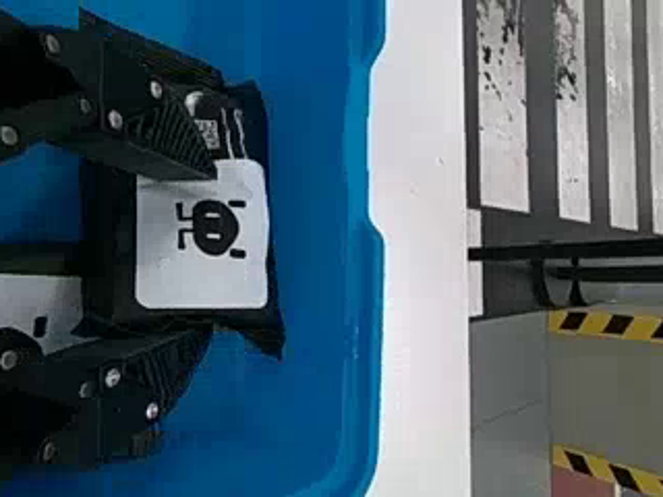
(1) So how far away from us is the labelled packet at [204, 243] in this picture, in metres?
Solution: 0.200
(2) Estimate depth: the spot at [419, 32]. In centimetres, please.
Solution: 34.1
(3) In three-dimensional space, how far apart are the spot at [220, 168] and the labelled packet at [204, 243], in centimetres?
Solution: 3.5
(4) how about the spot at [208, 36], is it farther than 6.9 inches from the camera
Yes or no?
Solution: Yes
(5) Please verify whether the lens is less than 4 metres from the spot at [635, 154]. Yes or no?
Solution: Yes
